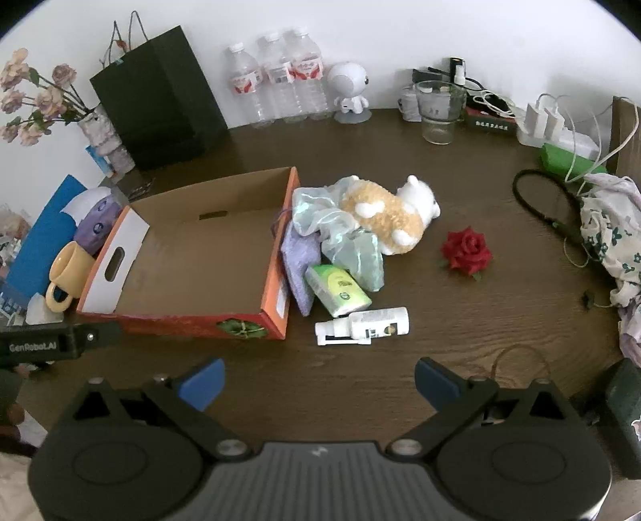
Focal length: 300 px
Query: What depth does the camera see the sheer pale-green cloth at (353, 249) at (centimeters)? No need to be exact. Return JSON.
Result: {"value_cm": 33}
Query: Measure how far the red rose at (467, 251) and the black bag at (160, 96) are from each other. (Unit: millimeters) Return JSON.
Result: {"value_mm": 654}
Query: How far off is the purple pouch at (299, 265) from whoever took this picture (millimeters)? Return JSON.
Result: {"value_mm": 323}
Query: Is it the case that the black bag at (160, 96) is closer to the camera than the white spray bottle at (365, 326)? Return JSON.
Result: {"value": false}
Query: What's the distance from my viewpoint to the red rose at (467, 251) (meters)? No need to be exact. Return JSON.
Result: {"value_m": 0.31}
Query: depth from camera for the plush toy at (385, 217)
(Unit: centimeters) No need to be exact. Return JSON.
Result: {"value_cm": 32}
